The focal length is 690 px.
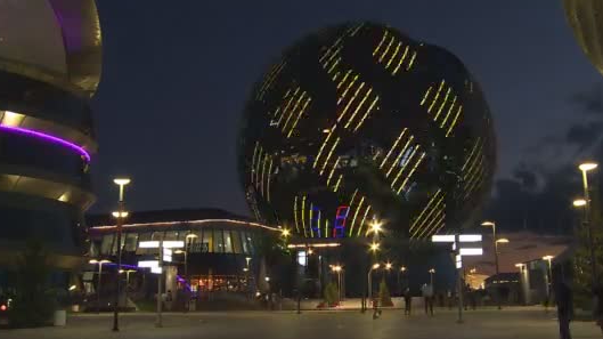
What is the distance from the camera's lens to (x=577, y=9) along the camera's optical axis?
1203 centimetres

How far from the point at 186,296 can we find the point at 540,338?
48812mm

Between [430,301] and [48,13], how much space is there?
33672 millimetres

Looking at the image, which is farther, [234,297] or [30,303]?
[234,297]

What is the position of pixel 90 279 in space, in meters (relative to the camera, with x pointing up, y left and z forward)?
(-12.13, 23.35, 77.42)

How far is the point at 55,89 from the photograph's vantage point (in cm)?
5534

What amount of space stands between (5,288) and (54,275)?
16.4ft

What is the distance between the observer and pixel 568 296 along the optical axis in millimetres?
14152

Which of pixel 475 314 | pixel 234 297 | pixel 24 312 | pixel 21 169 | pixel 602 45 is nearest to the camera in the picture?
pixel 602 45

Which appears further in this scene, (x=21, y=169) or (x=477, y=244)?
(x=21, y=169)

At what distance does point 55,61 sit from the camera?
54.0m

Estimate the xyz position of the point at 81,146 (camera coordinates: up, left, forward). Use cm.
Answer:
(191, 1845, 5861)

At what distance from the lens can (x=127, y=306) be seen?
64.0 metres

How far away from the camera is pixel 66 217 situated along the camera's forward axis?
56858 mm

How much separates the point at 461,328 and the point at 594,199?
13.2 metres

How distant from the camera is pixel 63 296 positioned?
55178 mm

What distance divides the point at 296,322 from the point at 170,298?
3195 centimetres

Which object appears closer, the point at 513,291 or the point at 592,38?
the point at 592,38

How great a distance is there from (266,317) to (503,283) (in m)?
45.3

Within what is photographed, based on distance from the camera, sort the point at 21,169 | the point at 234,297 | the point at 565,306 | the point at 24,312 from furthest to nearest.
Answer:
the point at 234,297
the point at 21,169
the point at 24,312
the point at 565,306

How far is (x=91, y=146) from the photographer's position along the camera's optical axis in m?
59.7

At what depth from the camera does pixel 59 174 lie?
5538 cm

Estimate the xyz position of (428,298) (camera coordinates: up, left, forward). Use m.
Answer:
(-7.91, -7.78, 42.44)
